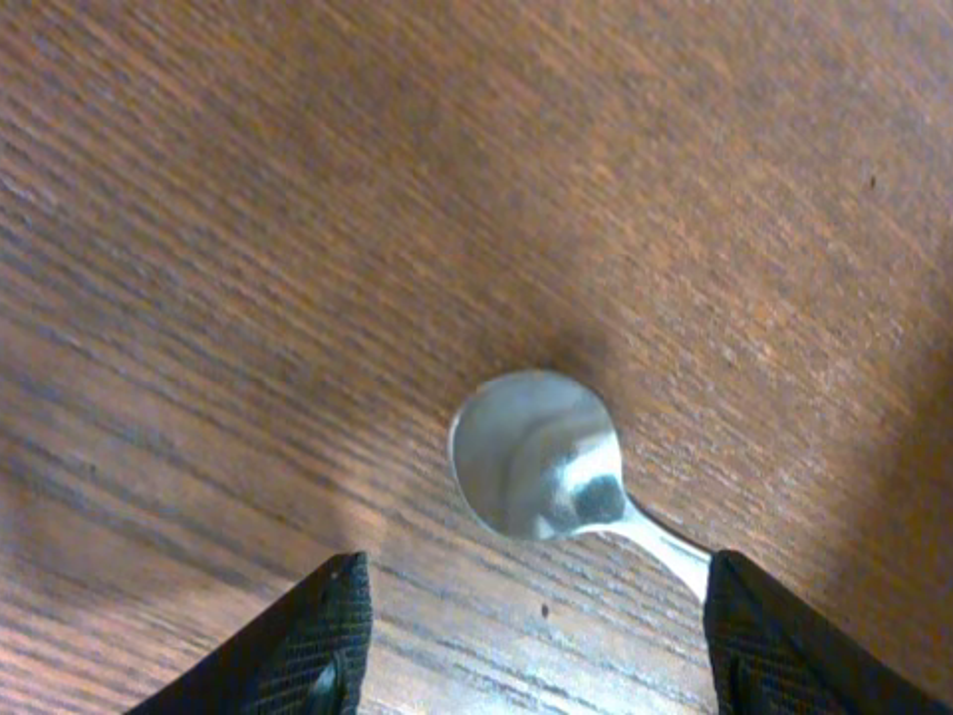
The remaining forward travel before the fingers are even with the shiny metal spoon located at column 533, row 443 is 0.023 m.
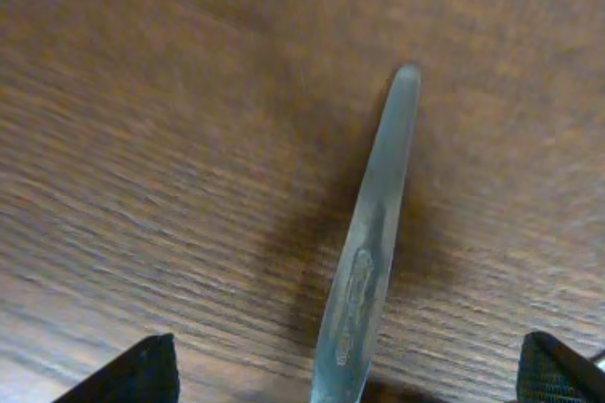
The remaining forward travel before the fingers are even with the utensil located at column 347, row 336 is 0.018 m.
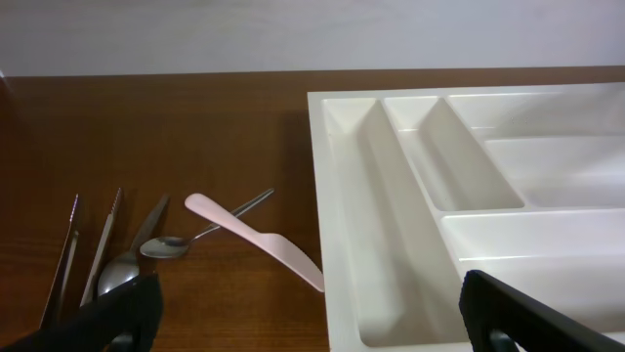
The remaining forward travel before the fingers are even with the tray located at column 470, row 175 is 0.233 m.
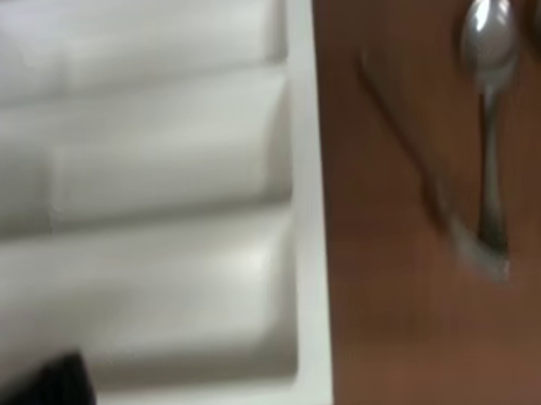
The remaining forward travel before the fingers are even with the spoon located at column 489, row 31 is 0.331 m.
